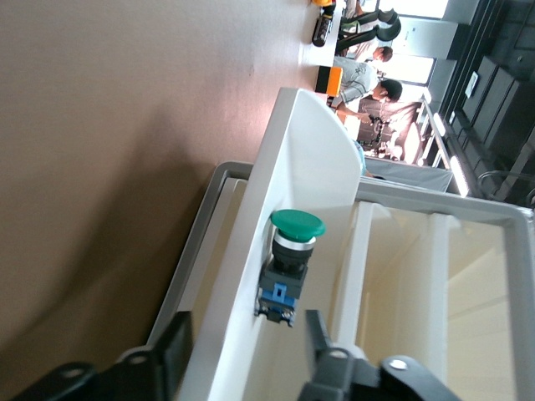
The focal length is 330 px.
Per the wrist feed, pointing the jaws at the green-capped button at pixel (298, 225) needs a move up.
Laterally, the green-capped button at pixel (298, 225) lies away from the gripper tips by 0.028m to the right.
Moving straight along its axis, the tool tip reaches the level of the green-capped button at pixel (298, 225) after 0.042m.
